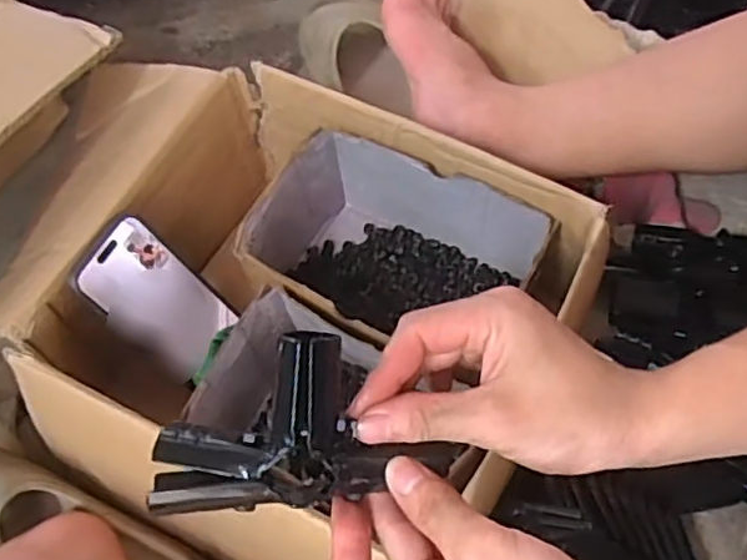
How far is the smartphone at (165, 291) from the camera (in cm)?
55.5
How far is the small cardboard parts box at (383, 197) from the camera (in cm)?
60.3
